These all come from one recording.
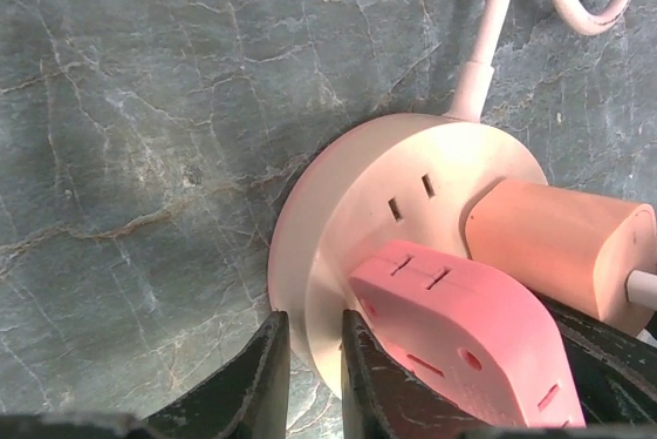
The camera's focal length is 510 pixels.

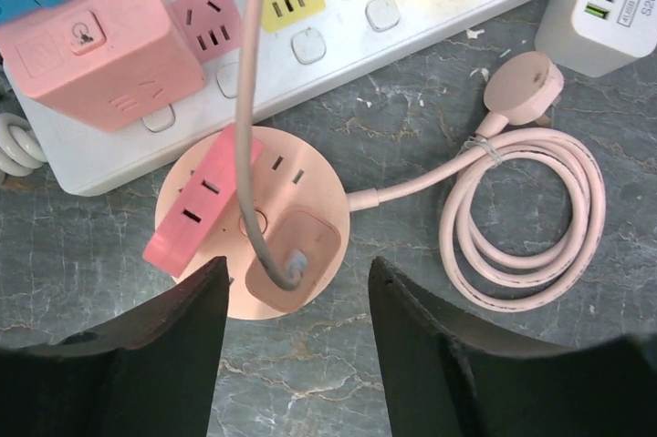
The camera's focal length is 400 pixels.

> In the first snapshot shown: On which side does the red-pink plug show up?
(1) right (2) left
1
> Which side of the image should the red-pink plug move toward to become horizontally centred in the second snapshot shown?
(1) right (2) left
1
